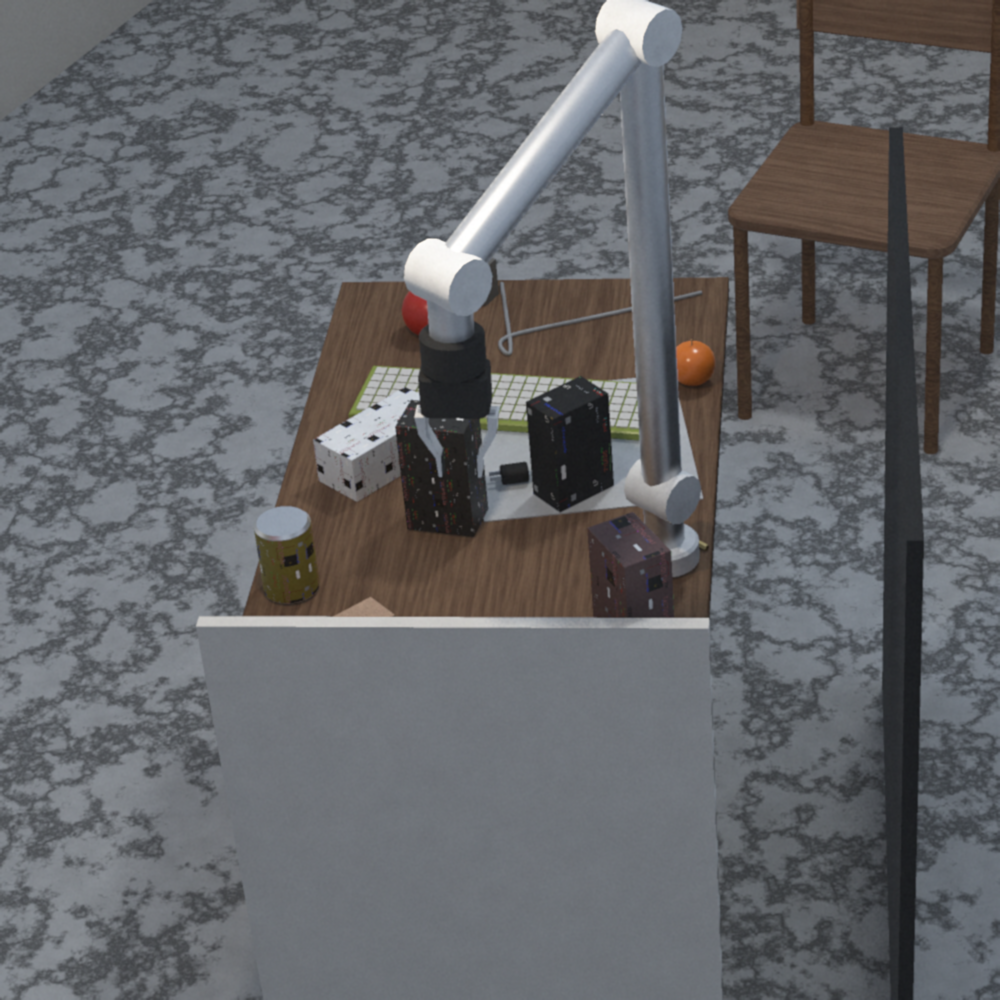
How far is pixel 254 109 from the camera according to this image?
6.401 metres

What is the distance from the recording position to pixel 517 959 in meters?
3.422

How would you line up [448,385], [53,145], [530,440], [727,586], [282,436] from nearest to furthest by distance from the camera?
[448,385]
[530,440]
[727,586]
[282,436]
[53,145]

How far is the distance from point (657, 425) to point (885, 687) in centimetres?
107.1

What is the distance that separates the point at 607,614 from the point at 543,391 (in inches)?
23.67

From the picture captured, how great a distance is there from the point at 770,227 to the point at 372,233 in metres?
1.298

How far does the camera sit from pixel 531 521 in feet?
11.388

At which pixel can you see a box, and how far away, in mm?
(629, 570), 3085 mm

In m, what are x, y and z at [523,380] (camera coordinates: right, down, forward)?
(0.034, -0.173, 3.726)

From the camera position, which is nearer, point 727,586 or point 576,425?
point 576,425

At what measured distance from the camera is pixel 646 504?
329.6cm

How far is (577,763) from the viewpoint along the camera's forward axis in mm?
3212

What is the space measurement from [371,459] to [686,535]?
1.517 ft

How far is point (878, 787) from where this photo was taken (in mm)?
4192

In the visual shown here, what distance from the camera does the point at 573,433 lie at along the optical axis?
11.244 ft

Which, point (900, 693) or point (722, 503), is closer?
point (900, 693)

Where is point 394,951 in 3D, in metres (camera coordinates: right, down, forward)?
(-0.141, 0.602, 3.437)

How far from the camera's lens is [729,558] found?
15.521 feet
